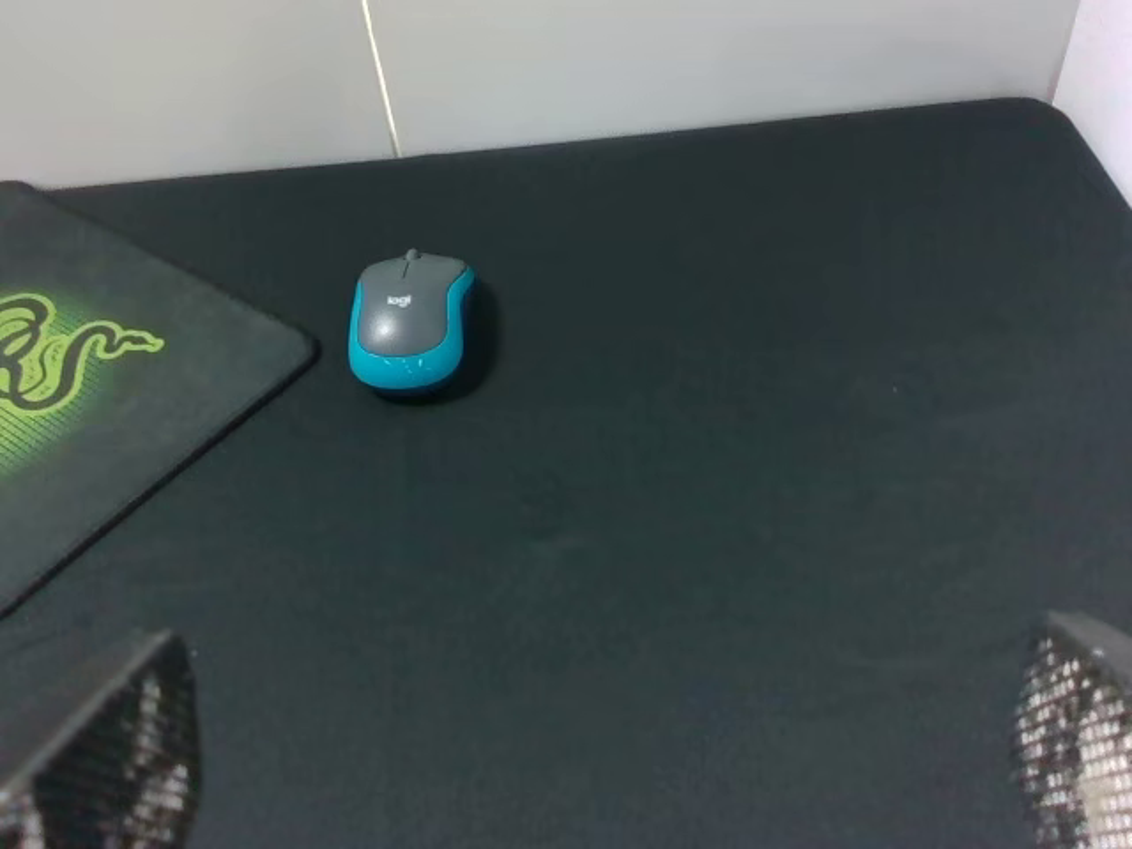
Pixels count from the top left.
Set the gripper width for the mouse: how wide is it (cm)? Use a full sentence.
From the image, the width of the mouse is estimated at 5.4 cm.

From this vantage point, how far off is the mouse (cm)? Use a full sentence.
The image puts the mouse at a depth of 50.1 cm.

